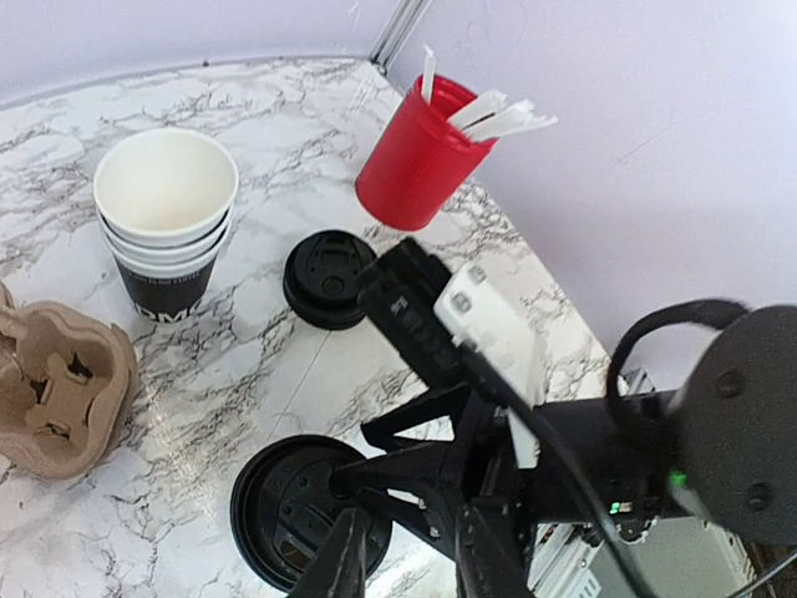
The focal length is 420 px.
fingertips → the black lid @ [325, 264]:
29.8 cm.
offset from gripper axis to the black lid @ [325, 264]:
7.3 cm left, then 3.1 cm down.
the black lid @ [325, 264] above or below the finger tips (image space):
Above.
